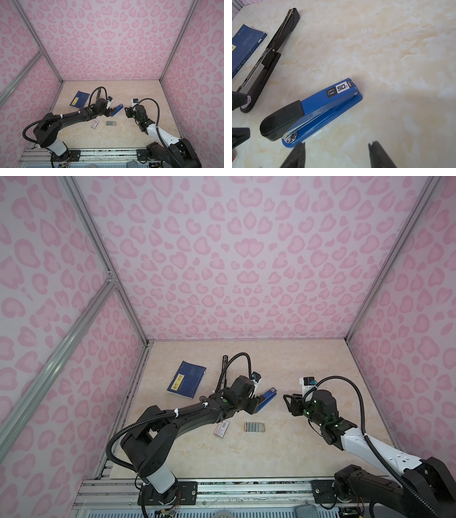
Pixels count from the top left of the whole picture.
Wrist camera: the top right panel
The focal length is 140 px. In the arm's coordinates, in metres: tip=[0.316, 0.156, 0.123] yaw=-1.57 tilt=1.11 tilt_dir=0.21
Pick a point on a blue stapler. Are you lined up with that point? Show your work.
Blue stapler: pixel (310, 111)
Going straight down, the gripper lands at: (369, 160)
Gap right in the picture ≈ -0.065 m
Gap up in the picture ≈ 0.054 m
Picture right, in the arm's axes = (cos(yaw), sin(yaw)) = (cos(-1.57), sin(-1.57)) = (0.001, -1.000)
Picture up, in the arm's axes = (-sin(yaw), cos(yaw)) = (1.000, 0.001)
Move = gap right × picture right + gap up × picture up = -0.065 × (0.001, -1.000) + 0.054 × (1.000, 0.001) = (0.054, 0.065) m
Target = tip + move = (0.316, 0.156) + (0.054, 0.065) = (0.370, 0.221) m
Distance to move = √(0.054² + 0.065²) = 0.085 m
Lined up (within 0.02 m)? 0.085 ≥ 0.02, so no
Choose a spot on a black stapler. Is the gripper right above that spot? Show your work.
Black stapler: pixel (271, 59)
Going straight down, the gripper lands at: (369, 160)
Gap right in the picture ≈ -0.218 m
Gap up in the picture ≈ 0.213 m
Picture right, in the arm's axes = (cos(yaw), sin(yaw)) = (cos(-1.57), sin(-1.57)) = (0.001, -1.000)
Picture up, in the arm's axes = (-sin(yaw), cos(yaw)) = (1.000, 0.001)
Move = gap right × picture right + gap up × picture up = -0.218 × (0.001, -1.000) + 0.213 × (1.000, 0.001) = (0.213, 0.218) m
Target = tip + move = (0.316, 0.156) + (0.213, 0.218) = (0.529, 0.374) m
Distance to move = √(0.213² + 0.218²) = 0.305 m
Lined up (within 0.02 m)? 0.305 ≥ 0.02, so no
